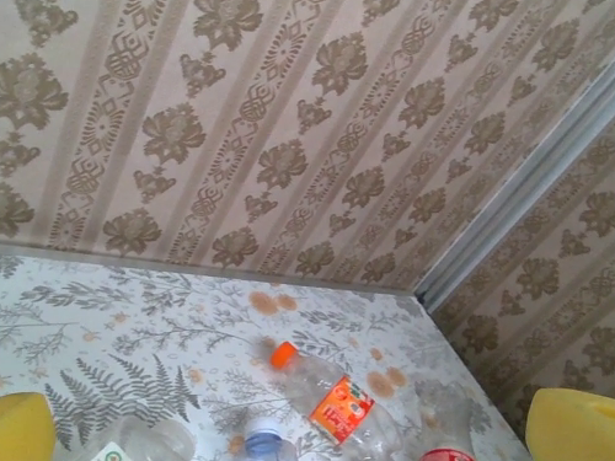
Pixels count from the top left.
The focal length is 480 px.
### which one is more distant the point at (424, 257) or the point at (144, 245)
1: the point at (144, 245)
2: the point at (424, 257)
2

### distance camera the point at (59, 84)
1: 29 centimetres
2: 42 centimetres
2

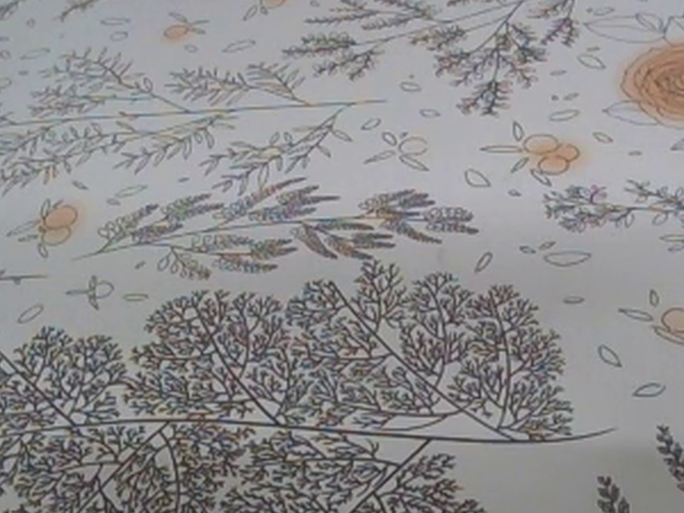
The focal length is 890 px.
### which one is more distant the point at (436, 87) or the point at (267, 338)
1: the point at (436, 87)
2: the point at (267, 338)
1

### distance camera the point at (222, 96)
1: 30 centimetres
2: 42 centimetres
1

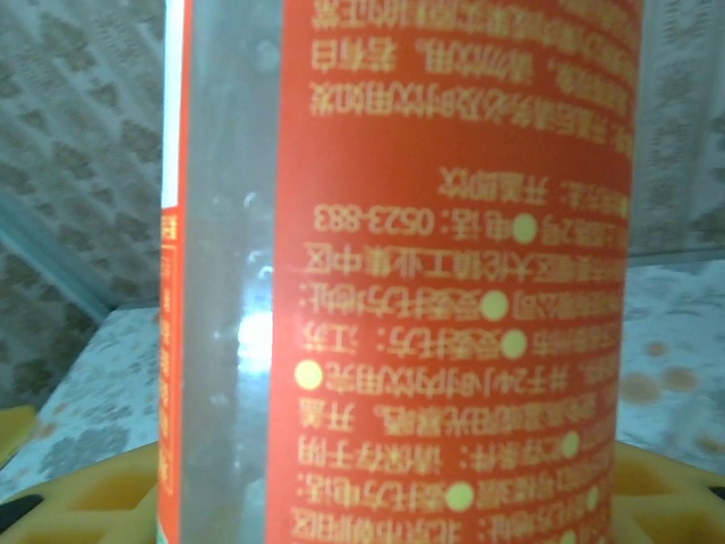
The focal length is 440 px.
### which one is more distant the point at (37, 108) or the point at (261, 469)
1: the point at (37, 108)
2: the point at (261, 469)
1

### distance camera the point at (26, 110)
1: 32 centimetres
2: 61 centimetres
2

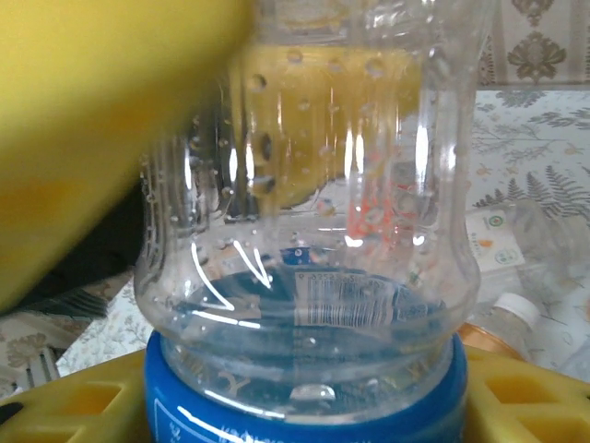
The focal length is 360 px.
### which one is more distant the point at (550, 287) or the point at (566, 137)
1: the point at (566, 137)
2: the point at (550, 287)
1

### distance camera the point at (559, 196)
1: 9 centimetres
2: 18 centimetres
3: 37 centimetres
3

